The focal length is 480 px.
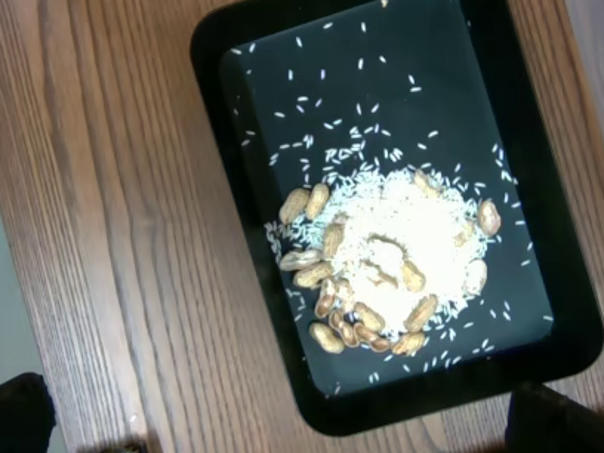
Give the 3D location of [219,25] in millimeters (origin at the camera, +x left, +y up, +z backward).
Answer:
(52, 127, -303)

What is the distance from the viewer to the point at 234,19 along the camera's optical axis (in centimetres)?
30.1

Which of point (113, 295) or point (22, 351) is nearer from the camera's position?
point (113, 295)

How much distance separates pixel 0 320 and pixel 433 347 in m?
1.151

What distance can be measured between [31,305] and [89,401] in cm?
8.0

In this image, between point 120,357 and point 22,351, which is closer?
point 120,357

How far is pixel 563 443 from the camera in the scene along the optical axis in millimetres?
79

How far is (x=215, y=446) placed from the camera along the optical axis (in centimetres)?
33.4

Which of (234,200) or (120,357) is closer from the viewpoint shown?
(234,200)

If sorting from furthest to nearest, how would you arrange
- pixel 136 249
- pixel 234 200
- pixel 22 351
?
pixel 22 351
pixel 136 249
pixel 234 200

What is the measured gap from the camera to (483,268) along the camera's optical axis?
32.3 centimetres

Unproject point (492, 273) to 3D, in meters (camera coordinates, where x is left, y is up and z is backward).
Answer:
(-0.126, -0.031, -0.325)

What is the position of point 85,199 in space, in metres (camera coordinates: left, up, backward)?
(0.153, 0.019, -0.332)

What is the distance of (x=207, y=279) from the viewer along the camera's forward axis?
1.087 feet

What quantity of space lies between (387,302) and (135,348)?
0.583 feet

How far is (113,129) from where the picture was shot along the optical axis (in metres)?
0.330

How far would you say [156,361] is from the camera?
33.3cm

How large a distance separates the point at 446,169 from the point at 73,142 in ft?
0.844

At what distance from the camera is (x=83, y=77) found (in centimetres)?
33.0

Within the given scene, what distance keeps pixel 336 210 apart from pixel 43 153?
0.210m

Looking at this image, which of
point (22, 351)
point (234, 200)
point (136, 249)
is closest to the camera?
point (234, 200)

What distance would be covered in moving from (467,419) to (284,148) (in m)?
0.222

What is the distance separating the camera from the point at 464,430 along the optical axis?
0.330 meters
